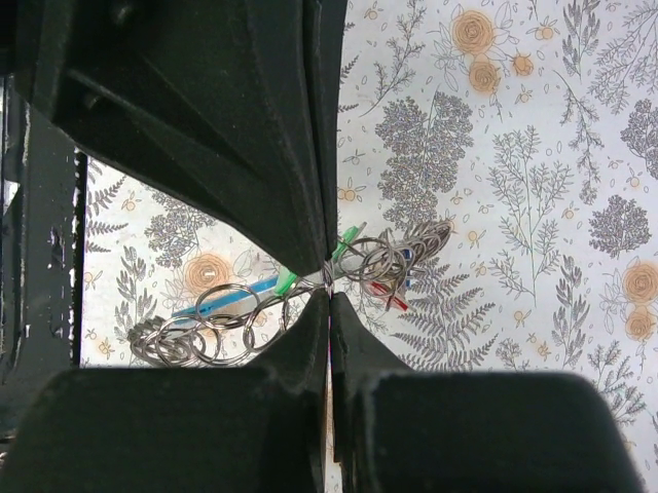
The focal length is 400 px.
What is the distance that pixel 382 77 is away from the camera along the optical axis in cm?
36.1

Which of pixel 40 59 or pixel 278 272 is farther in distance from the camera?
pixel 278 272

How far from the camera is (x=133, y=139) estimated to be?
4.10 inches

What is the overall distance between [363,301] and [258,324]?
97mm

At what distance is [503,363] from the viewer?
38.0cm

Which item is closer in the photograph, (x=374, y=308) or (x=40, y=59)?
(x=40, y=59)

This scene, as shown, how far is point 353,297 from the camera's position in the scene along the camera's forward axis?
0.368m

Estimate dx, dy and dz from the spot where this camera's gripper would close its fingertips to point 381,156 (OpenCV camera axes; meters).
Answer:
(0.045, -0.104, 0.215)

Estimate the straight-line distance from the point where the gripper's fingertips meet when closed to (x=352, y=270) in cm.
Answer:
21.9

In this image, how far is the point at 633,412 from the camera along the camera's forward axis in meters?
0.391

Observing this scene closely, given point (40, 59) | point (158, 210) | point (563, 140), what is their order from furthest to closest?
point (563, 140) > point (158, 210) > point (40, 59)

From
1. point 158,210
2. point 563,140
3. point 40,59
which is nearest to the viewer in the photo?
point 40,59

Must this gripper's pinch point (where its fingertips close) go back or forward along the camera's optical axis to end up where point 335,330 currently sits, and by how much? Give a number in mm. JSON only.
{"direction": "back", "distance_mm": 45}

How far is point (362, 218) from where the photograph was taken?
365mm

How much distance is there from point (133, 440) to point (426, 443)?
23 mm

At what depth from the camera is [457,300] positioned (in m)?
0.374

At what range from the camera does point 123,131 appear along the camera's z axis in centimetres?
10.3

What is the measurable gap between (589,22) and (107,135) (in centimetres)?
44.3

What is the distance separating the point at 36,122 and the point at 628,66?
0.541m

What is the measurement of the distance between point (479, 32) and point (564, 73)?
0.295 ft

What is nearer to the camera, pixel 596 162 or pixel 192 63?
pixel 192 63

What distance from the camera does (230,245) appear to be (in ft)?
1.175

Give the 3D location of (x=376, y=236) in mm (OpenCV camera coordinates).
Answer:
(40, -13, 366)

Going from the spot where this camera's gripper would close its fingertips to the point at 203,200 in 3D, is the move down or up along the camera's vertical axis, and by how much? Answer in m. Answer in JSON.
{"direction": "up", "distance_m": 0.033}

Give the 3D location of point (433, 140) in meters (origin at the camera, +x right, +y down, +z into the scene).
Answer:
(0.092, -0.101, 0.367)

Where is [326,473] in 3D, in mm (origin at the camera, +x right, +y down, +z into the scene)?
(-1, 52, 93)

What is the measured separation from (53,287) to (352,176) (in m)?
0.280
